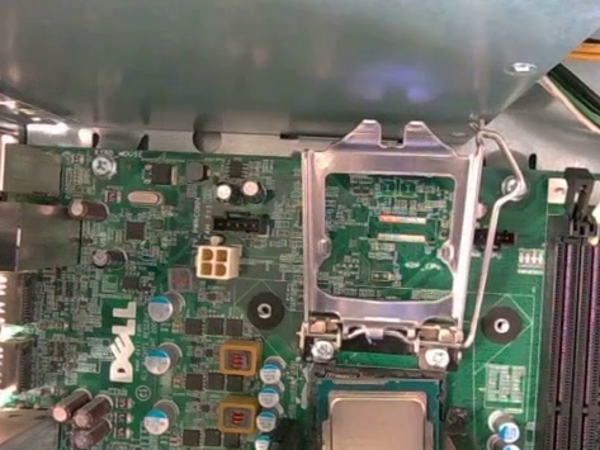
### Need depth of the spot at (280, 110) from the camera. I need it in cm.
13.9 centimeters

### Determine whether the green motherboard at (135, 306) is located at a distance greater than 30 centimeters from the camera.
no

### Report the depth value at the cpu at (374, 439). I need it in cm.
15.1 centimeters

### Roughly how far is the green motherboard at (135, 306) from the cpu at (374, 439) in the actual scene (cm)?
8.7 centimeters

### Roughly how far is the spot at (280, 110) from the spot at (174, 138) in the actual scene (cm)?
5.5 centimeters

### how far away is the spot at (222, 340) from the spot at (434, 249)
I need it in cm.
7.4 centimeters

### At what distance from the camera does the spot at (28, 323) appear (cm)?
17.1 centimeters

### Tell me how far into the scene the spot at (434, 249) sits, measured from the camera. I need it in cm.
15.6 centimeters

